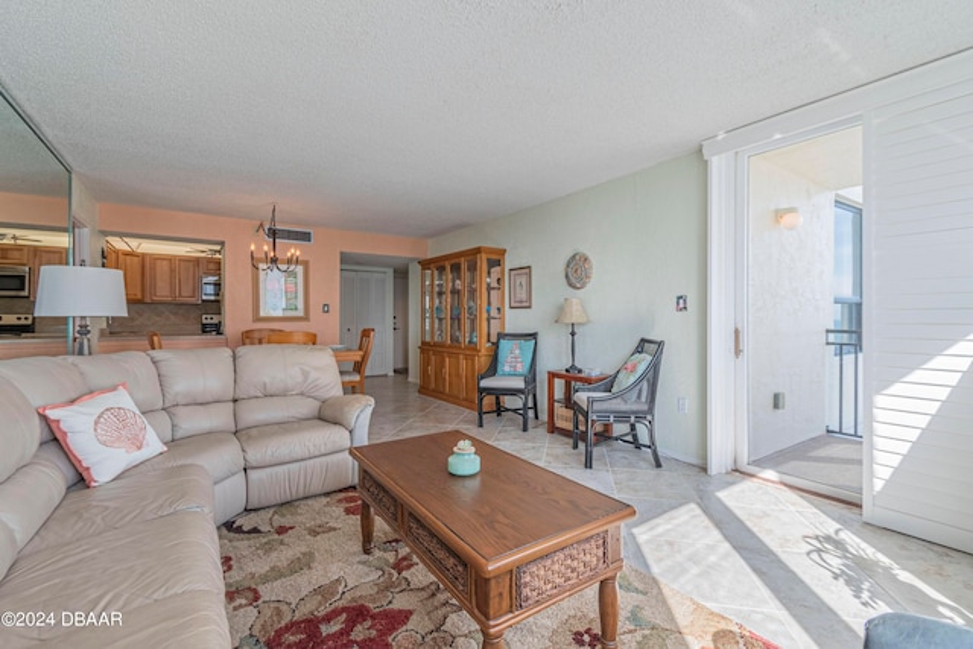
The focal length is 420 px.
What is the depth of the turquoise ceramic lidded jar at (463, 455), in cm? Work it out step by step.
Edges: (463, 439), (463, 477)
Physical size ≈ 15.4 cm
Size in pixels = 477 - 439 = 38 px
Depth = focal length · physical size / size in pixels = 420 · 15.4 / 38 = 170.2 cm
